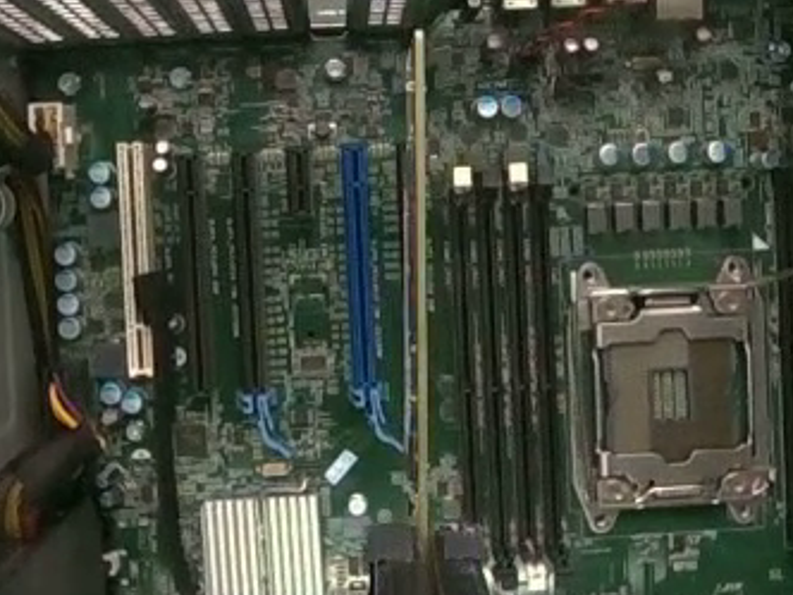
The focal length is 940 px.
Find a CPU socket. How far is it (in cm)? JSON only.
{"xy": [672, 419], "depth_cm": 35.9}
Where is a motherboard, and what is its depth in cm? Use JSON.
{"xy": [646, 271], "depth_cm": 36.1}
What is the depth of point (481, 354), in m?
0.359
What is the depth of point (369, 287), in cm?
35.1
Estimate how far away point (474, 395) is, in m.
0.359
